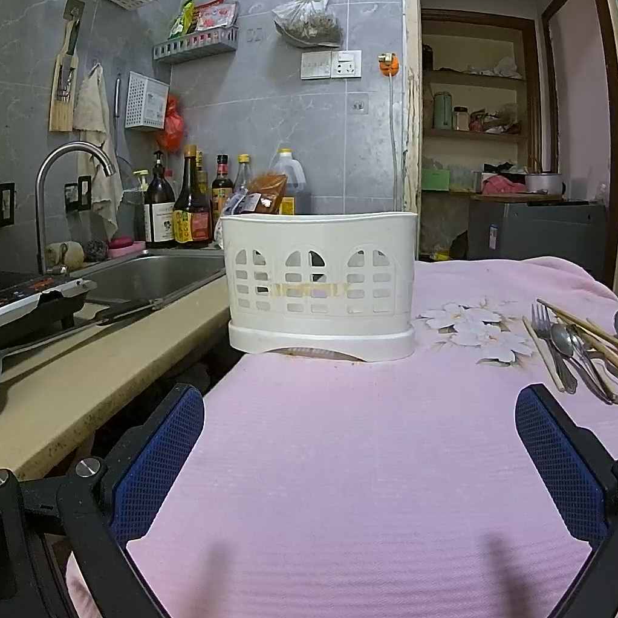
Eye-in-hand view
**The white plastic utensil basket at (311, 281) width? (Unit: m) Leave out the unit.**
0.119

**Let me know the length of the white plastic utensil basket at (311, 281). (Unit: m) Leave out the unit.**
0.176

**How far is the white plastic utensil basket at (311, 281) from the pink cloth at (345, 508)? (Unit: m) Leave out the unit.**
0.198

**Where along the depth axis is the pink cloth at (345, 508), counting from the camera? (Unit: m) Leave out the unit.**
0.161

